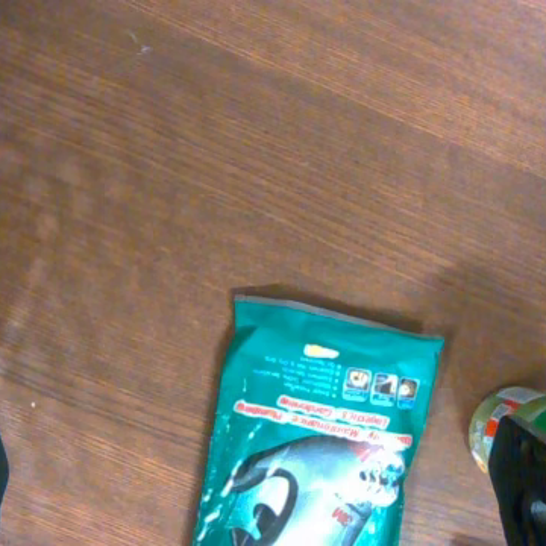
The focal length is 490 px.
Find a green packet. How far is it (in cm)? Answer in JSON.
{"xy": [329, 373], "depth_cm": 31.2}
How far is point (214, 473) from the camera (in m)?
0.316
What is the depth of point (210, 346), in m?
0.334
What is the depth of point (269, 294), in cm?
33.9
